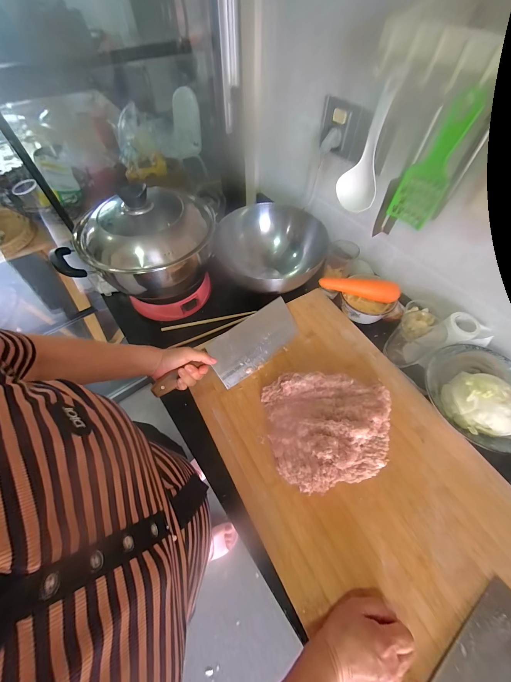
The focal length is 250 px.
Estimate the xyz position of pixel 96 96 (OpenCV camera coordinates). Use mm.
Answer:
(-861, -1322, 1374)

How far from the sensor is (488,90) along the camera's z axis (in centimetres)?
29.5

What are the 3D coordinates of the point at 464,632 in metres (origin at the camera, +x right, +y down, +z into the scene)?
(0.274, 0.381, 0.333)

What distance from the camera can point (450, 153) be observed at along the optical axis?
0.350 metres

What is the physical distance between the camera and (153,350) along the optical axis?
1.478 ft

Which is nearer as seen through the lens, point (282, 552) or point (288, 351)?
point (282, 552)

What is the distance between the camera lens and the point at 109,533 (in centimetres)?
19.1

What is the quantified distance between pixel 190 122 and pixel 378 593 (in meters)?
1.935

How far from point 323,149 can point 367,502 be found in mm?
691

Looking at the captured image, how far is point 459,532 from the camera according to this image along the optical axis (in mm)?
390

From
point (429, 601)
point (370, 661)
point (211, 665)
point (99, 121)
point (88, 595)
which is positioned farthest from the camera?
point (99, 121)

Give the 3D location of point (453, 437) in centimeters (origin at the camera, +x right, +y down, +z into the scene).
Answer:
(36.0, 17.4, 46.1)

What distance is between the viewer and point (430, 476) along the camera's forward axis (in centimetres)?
43.0

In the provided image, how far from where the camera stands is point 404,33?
33.3cm

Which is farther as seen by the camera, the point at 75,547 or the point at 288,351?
the point at 288,351

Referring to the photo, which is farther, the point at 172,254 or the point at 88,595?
the point at 172,254

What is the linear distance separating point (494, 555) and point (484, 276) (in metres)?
0.447

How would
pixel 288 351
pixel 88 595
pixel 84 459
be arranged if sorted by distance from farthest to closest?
pixel 288 351, pixel 84 459, pixel 88 595

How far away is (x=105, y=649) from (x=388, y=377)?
527 mm

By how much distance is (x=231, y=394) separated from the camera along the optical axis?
51.4 centimetres

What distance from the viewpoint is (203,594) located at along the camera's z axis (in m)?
0.950

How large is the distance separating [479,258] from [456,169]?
0.570ft

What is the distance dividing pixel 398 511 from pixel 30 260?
2350 millimetres
